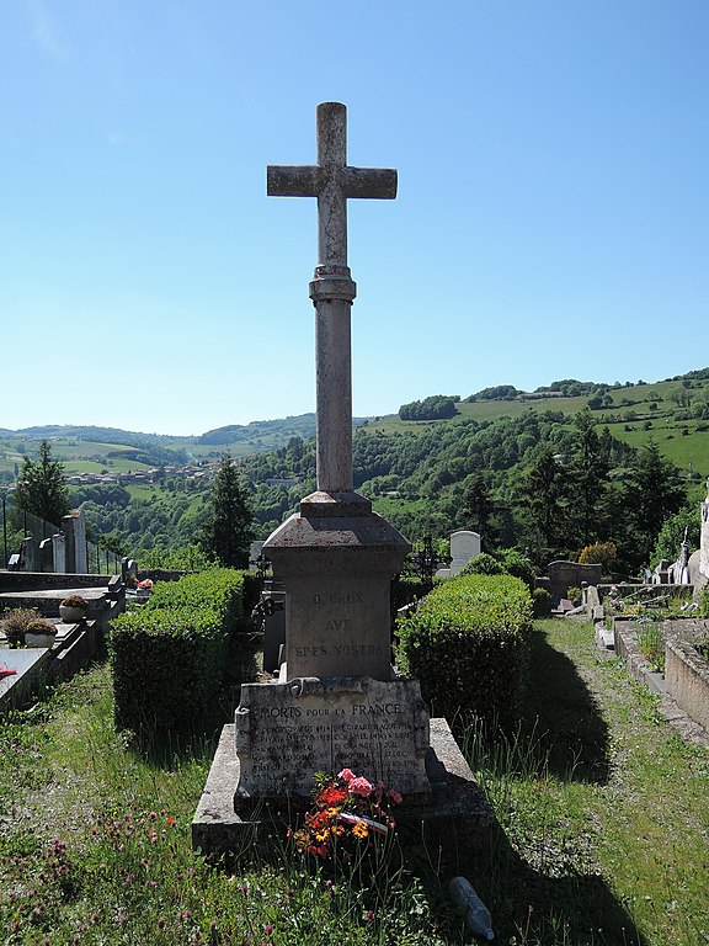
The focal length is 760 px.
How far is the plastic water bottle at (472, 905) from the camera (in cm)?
414.8
